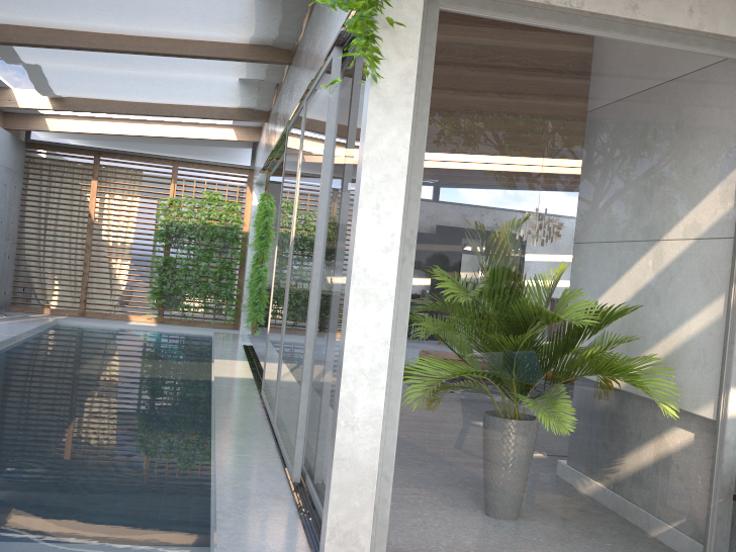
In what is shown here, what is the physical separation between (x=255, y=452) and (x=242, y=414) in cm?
158

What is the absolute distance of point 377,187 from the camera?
4023mm

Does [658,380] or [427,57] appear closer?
[427,57]

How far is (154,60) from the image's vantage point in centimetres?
1016

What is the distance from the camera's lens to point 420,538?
4.15 metres

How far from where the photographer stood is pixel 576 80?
4.23 metres

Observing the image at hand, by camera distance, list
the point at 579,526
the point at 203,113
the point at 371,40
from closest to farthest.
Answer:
the point at 371,40 → the point at 579,526 → the point at 203,113

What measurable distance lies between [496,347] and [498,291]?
26 centimetres

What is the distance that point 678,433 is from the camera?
4.36 meters

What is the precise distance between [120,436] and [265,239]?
27.4ft

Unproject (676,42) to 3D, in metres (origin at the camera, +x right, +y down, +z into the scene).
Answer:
(1.50, -1.13, 4.27)

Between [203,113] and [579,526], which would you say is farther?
[203,113]

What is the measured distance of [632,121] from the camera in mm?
4285

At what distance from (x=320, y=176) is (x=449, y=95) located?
168 centimetres

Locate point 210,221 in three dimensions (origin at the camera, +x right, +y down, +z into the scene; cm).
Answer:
(-294, -101, 1703)

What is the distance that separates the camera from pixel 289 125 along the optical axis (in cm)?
887

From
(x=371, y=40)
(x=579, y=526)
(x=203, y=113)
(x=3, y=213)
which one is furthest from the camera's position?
(x=3, y=213)

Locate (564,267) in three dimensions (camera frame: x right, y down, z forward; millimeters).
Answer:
(940, -41, 4241)

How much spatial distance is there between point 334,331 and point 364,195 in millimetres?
1261

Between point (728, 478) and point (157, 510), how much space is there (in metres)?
3.03

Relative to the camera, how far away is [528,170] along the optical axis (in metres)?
4.20

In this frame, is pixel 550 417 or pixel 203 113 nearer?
pixel 550 417

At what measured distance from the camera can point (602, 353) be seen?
4282 millimetres
